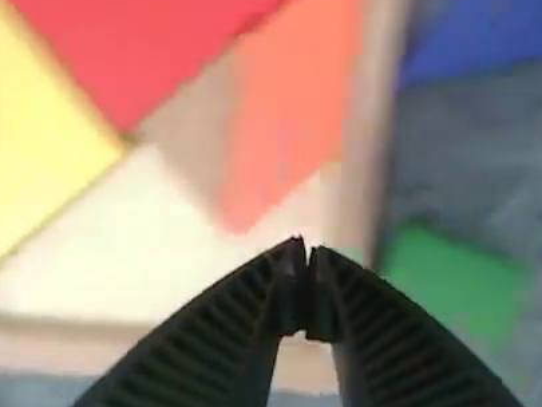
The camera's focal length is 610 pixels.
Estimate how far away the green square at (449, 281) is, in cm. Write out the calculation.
Actual span ~ 4.1 cm
Opposite edges: (385, 249), (517, 315)
Apparent span = sqrt((517 - 385)**2 + (315 - 249)**2) = 148 px
Distance from the camera = focal length * actual span / apparent span = 610 * 4.1 / 148 = 16.9 cm
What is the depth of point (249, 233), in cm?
16.2
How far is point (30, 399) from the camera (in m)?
0.171
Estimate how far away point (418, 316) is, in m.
0.105
